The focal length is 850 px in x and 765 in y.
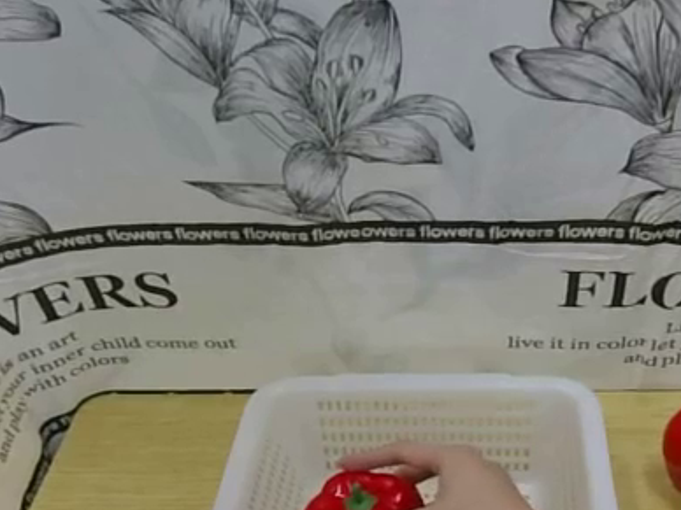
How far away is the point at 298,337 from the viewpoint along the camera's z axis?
0.757 meters

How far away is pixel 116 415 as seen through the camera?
78.8 cm

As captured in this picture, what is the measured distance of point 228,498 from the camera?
0.571 m

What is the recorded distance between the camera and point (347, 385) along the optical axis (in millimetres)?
669

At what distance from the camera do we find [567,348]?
72.5cm

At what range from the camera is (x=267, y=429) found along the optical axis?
0.637 m

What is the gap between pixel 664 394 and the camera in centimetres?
73.2

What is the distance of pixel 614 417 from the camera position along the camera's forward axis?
2.369 feet

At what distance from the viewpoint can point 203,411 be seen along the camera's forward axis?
79.8 centimetres
